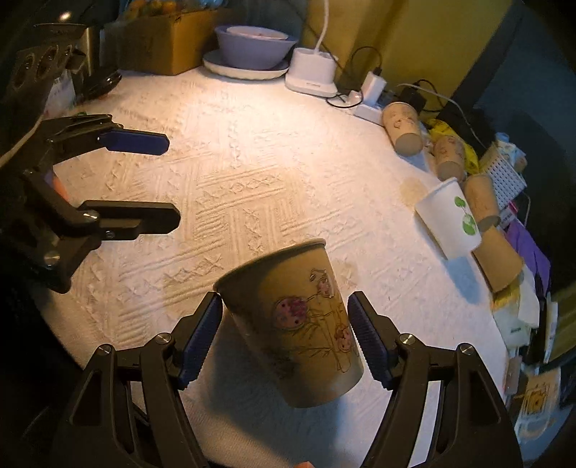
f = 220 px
Query: Please tell me the depth of pixel (165, 296) as seen from the camera. Use mm.
Result: 141 millimeters
Query: Depth estimate for pixel (264, 56), please. Use mm.
Result: 301 millimeters
Query: How far from the camera would you say pixel (245, 90) is? Use mm.
Result: 310 millimeters
Query: Say how far pixel (322, 253) is from pixel (264, 56). Use mm.
Result: 385 millimeters
Query: What's the camera depth reading for pixel (232, 235)? Use mm.
Result: 179 millimeters
Query: Tell me how far into the scene pixel (303, 224) sits, measured from the camera. Use mm.
Result: 200 millimeters
